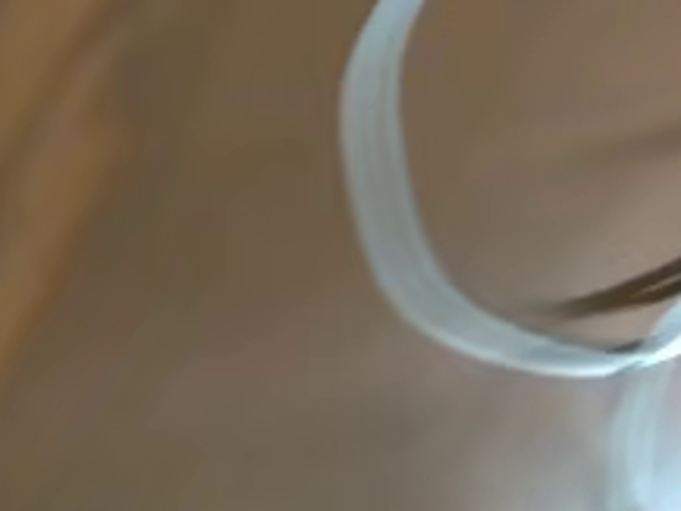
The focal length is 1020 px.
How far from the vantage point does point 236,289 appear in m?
0.268

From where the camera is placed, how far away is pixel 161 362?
273 mm

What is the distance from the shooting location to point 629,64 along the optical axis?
25.1cm

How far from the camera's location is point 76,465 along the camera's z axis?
280 mm

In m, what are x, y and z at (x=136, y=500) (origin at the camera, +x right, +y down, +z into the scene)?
(-0.058, 0.069, 0.281)

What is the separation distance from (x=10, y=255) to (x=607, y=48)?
6.35 inches

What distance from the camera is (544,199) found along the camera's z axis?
0.258 metres

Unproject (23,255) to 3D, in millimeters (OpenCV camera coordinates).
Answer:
(-87, 0, 270)

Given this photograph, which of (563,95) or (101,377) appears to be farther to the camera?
(101,377)

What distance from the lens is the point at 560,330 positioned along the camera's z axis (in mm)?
264

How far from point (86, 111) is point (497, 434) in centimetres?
13.5

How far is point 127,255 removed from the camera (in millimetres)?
268

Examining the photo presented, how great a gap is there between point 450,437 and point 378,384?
0.023m

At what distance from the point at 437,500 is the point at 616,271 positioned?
0.245 ft

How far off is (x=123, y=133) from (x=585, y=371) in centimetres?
13.2

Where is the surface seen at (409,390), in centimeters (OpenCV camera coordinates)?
(1.7, 3.5, 26.9)

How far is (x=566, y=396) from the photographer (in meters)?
0.266

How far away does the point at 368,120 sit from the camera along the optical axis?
0.846ft
